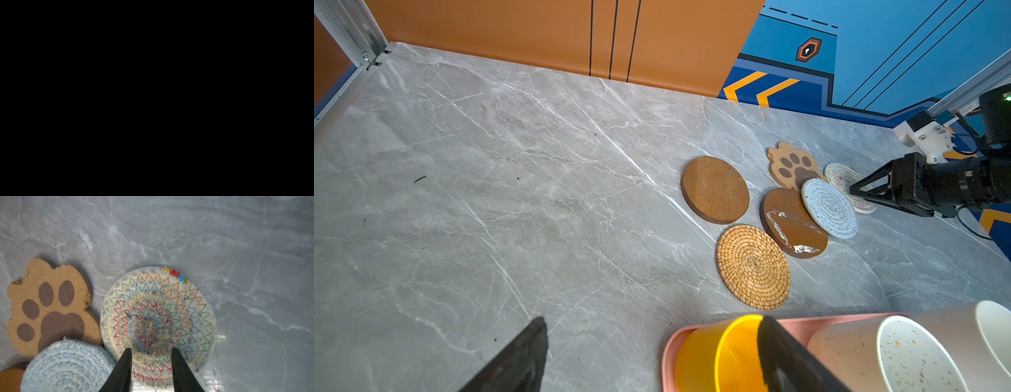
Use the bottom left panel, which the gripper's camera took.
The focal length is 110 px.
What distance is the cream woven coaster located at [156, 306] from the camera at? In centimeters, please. Roughly 10 cm
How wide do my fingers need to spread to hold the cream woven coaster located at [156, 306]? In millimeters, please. Roughly 100 mm
